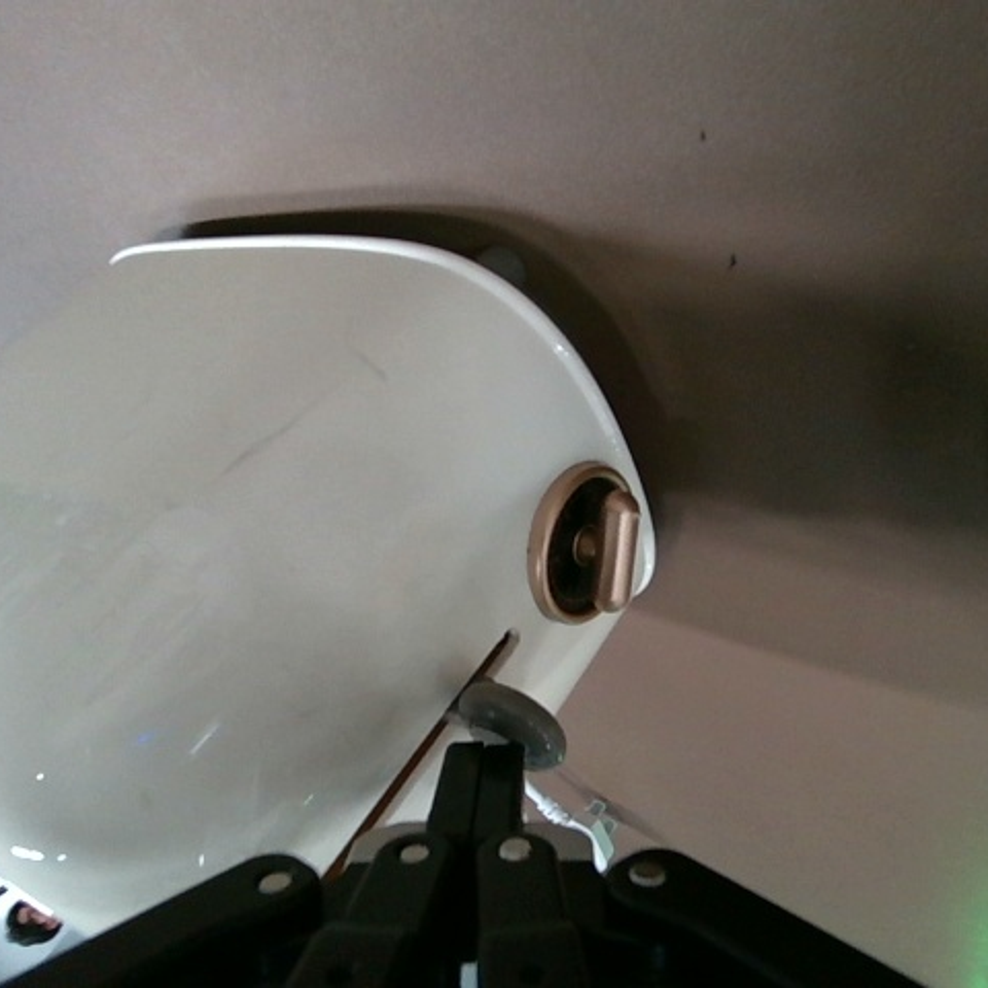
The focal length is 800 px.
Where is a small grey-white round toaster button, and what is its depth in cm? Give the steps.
Position in the image: (517, 721)
Opposite edges: (467, 689), (563, 757)
Size in the image = √((563 - 467)² + (757 - 689)²) = 118 px
True size ≈ 2.4 cm
Depth = focal length × true size / size in the image = 800 × 2.4 / 118 = 16.3 cm
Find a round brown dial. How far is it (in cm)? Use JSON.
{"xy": [585, 542], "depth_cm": 18.8}
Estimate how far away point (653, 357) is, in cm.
19.5
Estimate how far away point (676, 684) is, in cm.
32.2
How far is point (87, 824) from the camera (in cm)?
12.6
